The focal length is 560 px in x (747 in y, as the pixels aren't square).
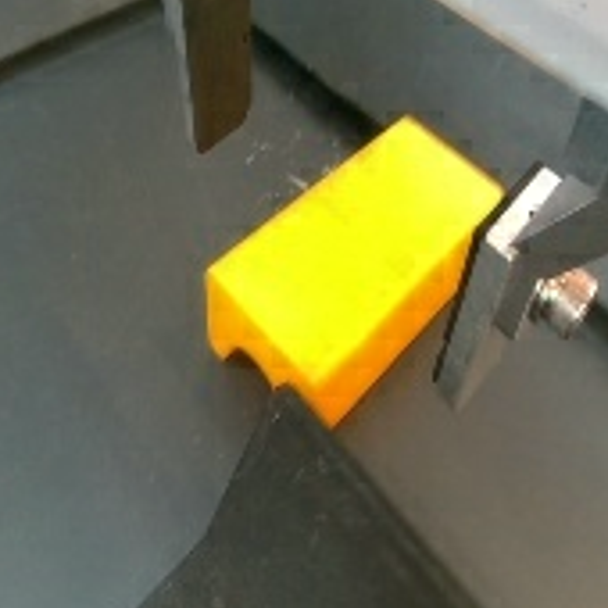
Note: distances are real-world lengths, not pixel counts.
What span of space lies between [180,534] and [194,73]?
9.4 cm

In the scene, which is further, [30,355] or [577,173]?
[30,355]

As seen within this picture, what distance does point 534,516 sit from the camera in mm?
170

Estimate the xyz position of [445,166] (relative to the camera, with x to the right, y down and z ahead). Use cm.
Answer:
(5.2, -3.8, 21.0)

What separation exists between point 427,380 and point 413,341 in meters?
0.013

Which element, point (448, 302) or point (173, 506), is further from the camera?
point (448, 302)

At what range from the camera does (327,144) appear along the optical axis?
10.23 inches

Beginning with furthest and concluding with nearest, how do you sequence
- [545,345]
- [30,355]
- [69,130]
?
[69,130] > [545,345] > [30,355]

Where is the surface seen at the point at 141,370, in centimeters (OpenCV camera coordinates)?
(-5.5, 1.7, 18.6)

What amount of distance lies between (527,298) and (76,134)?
21.1 centimetres

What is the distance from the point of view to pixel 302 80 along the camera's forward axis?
0.941 ft

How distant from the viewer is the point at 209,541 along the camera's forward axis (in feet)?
0.489

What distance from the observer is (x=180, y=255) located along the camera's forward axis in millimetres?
216

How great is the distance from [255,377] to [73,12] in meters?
0.184

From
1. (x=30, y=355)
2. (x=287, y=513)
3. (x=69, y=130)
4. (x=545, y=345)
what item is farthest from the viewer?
(x=69, y=130)

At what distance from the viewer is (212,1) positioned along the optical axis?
0.427 ft

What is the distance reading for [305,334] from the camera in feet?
0.532

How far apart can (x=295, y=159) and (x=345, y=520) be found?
151 mm

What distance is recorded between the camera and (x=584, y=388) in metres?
0.198

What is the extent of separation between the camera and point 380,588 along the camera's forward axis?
0.124 metres

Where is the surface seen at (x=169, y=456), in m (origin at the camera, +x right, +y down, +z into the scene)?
(-0.041, 0.035, 0.170)

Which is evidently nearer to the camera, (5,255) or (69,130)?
(5,255)
